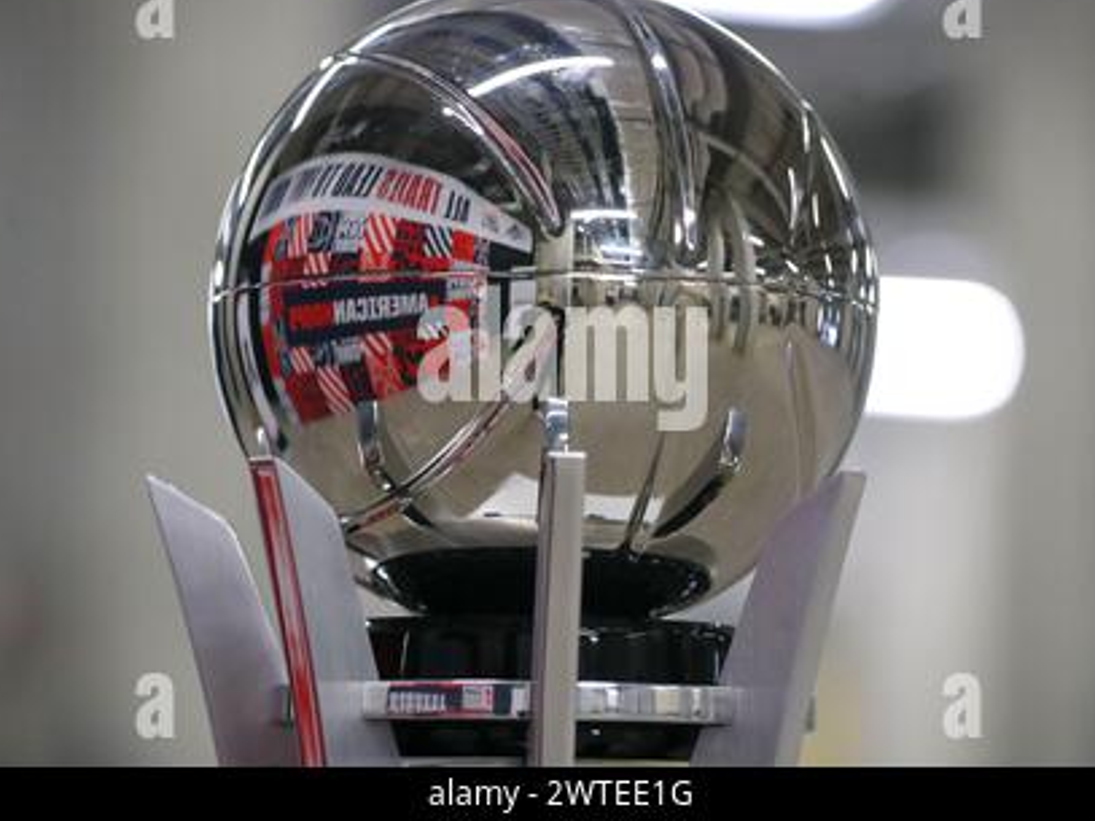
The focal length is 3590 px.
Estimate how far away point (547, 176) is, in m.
1.309
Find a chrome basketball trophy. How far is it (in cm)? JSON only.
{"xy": [496, 405], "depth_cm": 130.0}
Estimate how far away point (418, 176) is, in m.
1.323
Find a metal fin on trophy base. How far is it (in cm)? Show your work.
Location: (558, 593)
Edge pixels: (552, 765), (563, 402)
Span in the image = sqrt((563 - 552)**2 + (765 - 402)**2) = 363 px
Actual span ~ 12.7 cm
Depth = focal length * actual span / span in the image = 3590 * 12.7 / 363 = 125.6 cm
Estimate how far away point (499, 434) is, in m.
1.305
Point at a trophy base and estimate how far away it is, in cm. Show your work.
Location: (507, 668)
Edge pixels: (380, 676), (714, 685)
Span in the image = sqrt((714 - 380)**2 + (685 - 676)**2) = 334 px
Actual span ~ 12.4 cm
Depth = focal length * actual span / span in the image = 3590 * 12.4 / 334 = 133.3 cm
